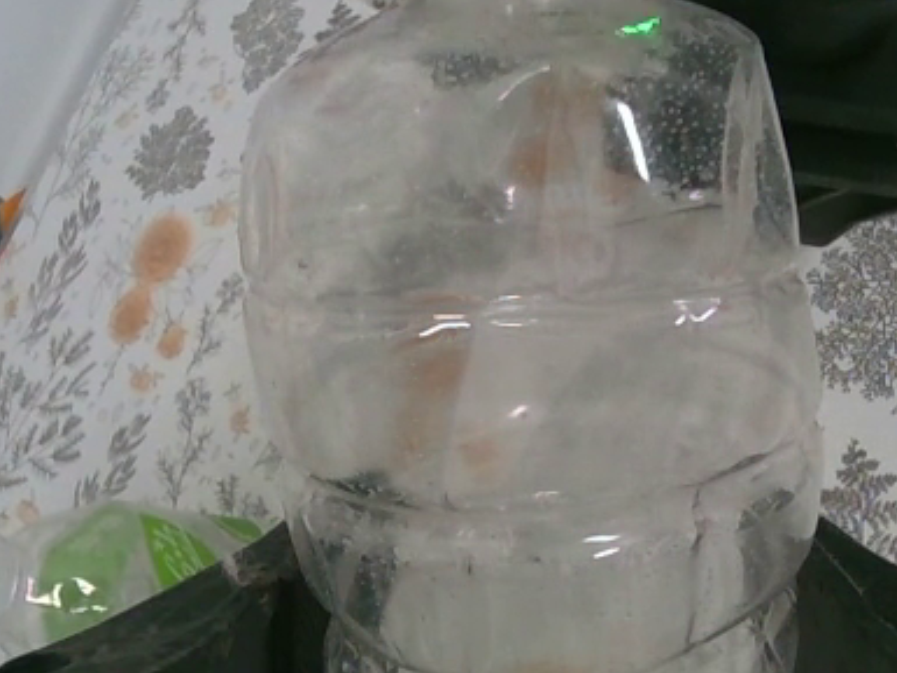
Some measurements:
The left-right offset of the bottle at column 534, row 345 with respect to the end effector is 0.1 inches left.
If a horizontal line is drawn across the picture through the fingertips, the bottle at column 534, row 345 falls above it.
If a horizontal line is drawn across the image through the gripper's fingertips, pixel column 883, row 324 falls above it.
